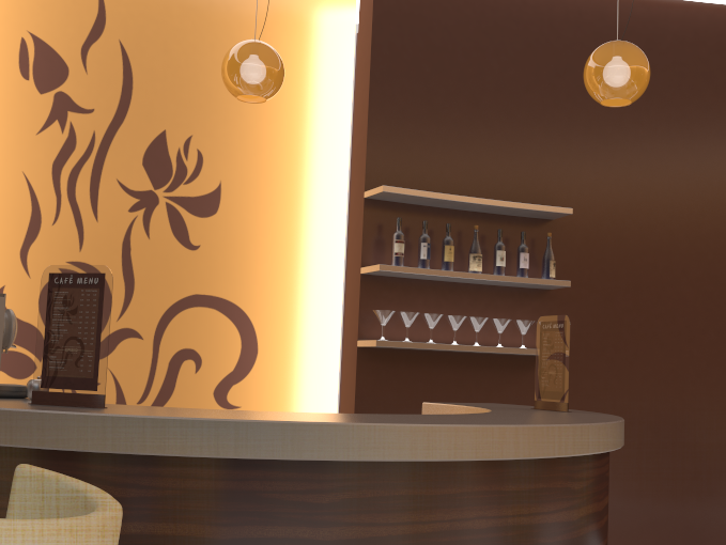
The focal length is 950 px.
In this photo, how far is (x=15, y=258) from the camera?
5.21 meters

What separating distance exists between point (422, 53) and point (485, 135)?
63 centimetres

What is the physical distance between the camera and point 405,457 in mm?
2547

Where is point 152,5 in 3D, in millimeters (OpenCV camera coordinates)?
(-1249, -1584, 5721)

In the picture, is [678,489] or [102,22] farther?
[678,489]

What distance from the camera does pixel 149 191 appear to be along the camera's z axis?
5636mm

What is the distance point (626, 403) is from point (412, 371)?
1461mm

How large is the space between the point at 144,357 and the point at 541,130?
2812 millimetres

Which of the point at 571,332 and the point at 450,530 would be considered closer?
the point at 450,530

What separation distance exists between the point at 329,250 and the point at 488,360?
1301 millimetres

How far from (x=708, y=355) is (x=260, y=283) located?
2929 mm

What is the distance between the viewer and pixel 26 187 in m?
5.26

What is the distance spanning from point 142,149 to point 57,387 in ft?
9.96

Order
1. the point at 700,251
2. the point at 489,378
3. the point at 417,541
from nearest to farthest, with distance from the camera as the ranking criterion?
the point at 417,541, the point at 489,378, the point at 700,251

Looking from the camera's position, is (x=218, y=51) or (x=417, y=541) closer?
(x=417, y=541)

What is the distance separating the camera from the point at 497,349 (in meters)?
5.51

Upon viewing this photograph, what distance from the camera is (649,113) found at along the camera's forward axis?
6.18m

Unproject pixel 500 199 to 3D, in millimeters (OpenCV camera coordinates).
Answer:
(859, -455, 5877)

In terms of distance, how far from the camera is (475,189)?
19.1 ft

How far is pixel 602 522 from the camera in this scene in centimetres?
329

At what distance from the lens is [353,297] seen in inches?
219

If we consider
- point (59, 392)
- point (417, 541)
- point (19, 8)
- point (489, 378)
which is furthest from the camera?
point (489, 378)

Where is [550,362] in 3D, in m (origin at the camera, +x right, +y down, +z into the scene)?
(0.82, 0.40, 4.12)
